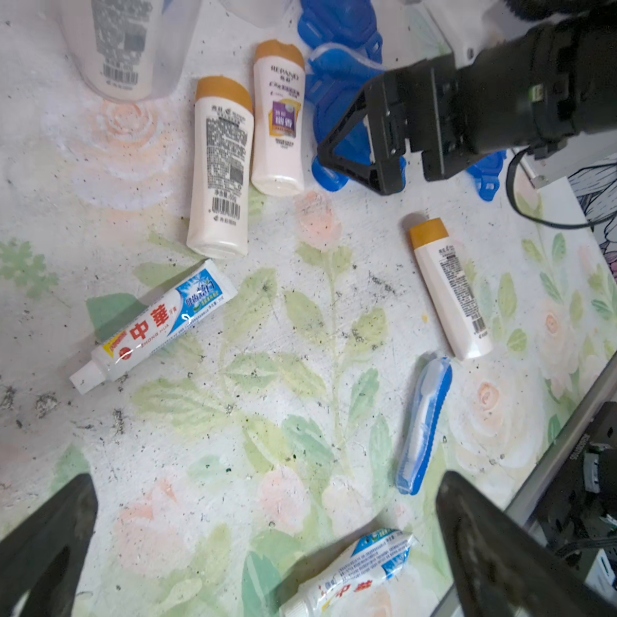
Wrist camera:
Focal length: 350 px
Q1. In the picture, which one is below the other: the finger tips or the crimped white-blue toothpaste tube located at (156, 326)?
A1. the finger tips

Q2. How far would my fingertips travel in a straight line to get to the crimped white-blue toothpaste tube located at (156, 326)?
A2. around 12.1 centimetres

